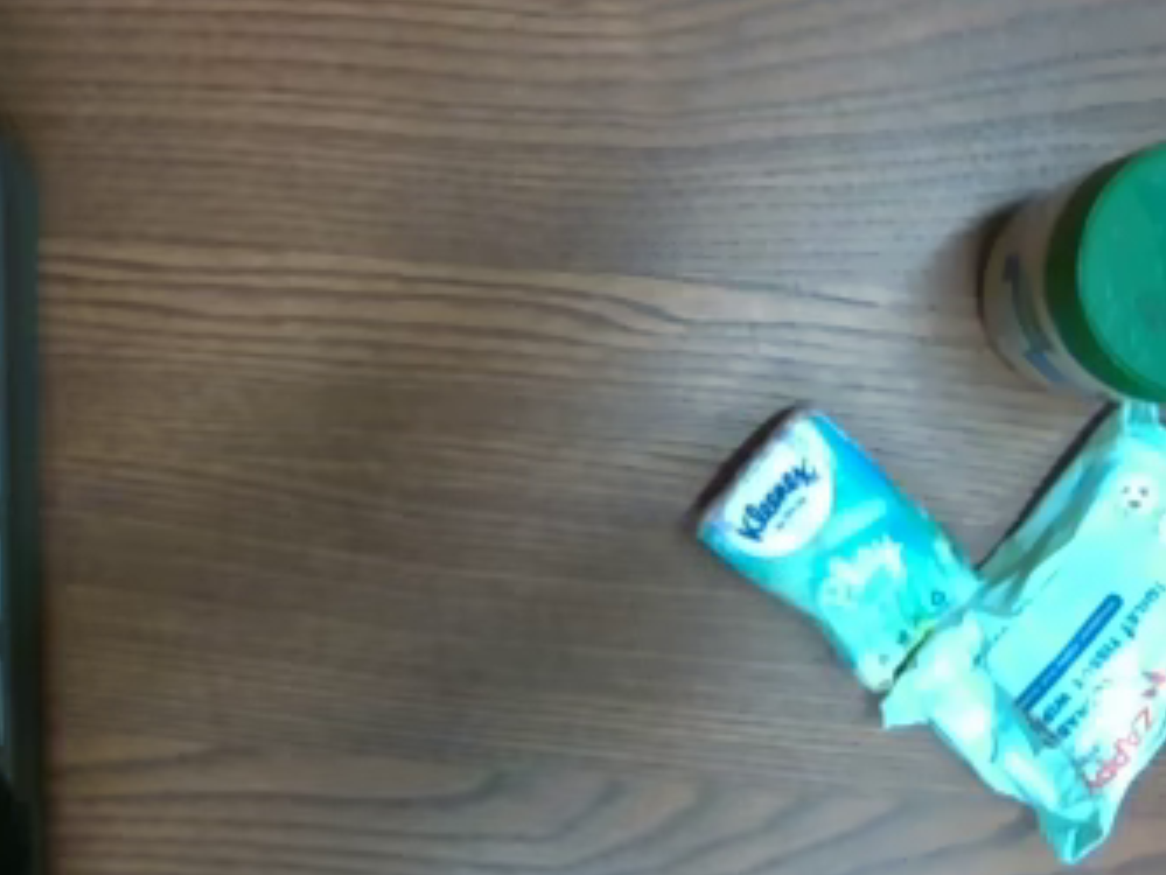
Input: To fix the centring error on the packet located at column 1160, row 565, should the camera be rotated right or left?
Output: right
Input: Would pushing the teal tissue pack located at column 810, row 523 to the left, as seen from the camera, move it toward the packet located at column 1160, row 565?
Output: no
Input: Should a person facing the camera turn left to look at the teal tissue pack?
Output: yes
